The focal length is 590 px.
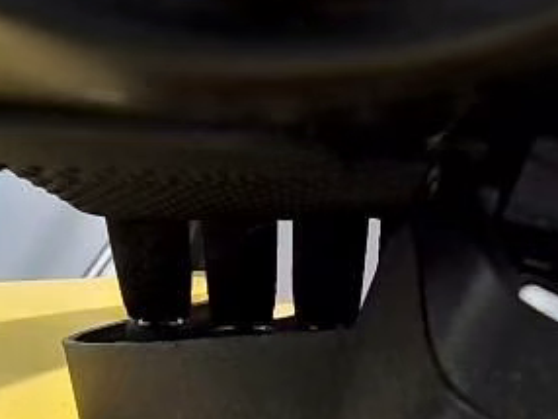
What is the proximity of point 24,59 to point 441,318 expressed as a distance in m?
0.044

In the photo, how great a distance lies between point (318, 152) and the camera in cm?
6.3

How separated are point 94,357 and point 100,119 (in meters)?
0.055

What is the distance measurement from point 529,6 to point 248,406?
0.203 feet

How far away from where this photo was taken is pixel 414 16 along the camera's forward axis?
5.1cm

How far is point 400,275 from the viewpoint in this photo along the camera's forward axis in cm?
6.1

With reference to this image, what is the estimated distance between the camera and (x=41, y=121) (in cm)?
6.3

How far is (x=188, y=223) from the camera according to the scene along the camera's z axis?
4.21 inches

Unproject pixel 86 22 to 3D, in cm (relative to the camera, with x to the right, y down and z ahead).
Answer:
(-1.6, -1.5, 5.3)

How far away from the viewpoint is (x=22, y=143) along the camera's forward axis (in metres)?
0.066

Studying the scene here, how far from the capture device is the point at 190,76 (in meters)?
0.055

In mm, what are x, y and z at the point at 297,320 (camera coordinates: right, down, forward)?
(3, 18, 95)

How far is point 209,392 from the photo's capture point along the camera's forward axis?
8.8cm

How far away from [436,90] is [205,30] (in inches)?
0.80

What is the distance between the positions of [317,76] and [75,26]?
2.0cm

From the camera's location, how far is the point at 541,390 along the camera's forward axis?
0.054 m

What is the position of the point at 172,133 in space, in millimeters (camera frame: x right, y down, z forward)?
(-10, -7, 61)
